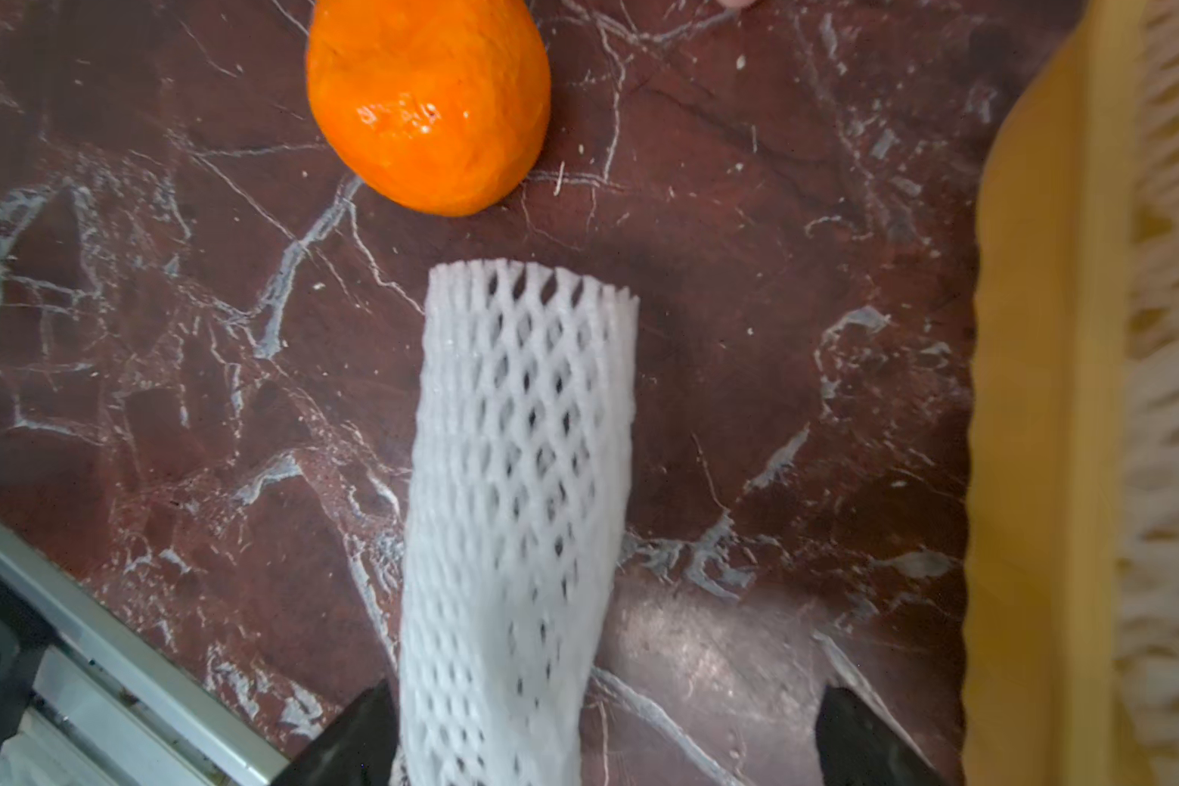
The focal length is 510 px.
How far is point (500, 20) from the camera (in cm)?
12.3
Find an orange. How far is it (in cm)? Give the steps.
Location: (426, 50)
Endpoints: (308, 96), (550, 96)
Span in pixels = 550 - 308 = 242 px
True span ≈ 6.1 cm
Distance = focal length * true span / span in pixels = 510 * 6.1 / 242 = 12.9 cm
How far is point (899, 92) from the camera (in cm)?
13.4
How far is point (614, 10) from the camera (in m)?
0.151
